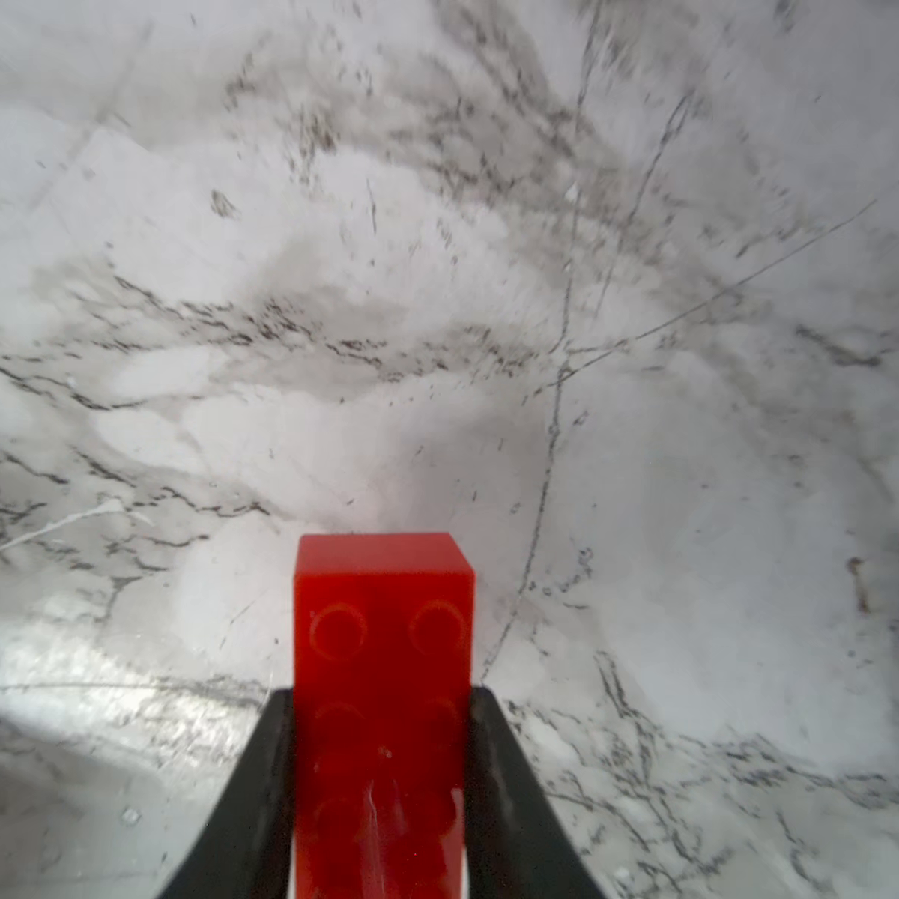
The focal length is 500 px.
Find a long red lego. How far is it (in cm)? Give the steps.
Location: (383, 588)
Edge pixels: (296, 715), (464, 716)
Size in the image = sqrt((464 - 296)^2 + (716 - 715)^2) = 168 px
True size ≈ 2.9 cm
Depth = focal length * true size / size in the image = 500 * 2.9 / 168 = 8.6 cm
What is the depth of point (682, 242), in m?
0.142
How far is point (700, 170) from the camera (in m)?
0.141
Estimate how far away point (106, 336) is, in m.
0.126
